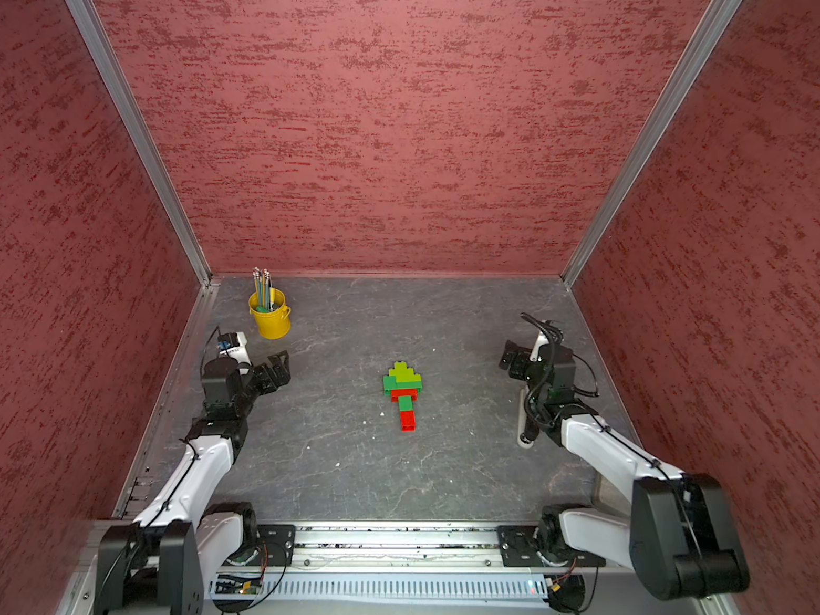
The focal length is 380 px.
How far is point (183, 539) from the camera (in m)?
0.411
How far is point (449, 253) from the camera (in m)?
1.188
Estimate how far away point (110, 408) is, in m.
0.824
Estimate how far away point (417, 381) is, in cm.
96.7
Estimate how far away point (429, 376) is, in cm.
100.8
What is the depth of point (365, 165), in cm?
95.7
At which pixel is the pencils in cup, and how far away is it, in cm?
(263, 289), 100.3 cm
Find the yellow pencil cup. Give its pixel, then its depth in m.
(273, 318), 1.014 m
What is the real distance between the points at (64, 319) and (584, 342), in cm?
123.8
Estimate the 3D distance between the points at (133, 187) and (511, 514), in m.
1.126
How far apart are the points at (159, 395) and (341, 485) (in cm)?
55.5
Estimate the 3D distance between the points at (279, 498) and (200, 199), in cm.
79.6
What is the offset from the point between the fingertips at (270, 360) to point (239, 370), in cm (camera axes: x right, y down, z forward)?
-0.8, -0.5, -18.3
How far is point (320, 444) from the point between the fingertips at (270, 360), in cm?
22.8
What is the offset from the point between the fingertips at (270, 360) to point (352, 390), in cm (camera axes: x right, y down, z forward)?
18.3, 9.1, 10.8
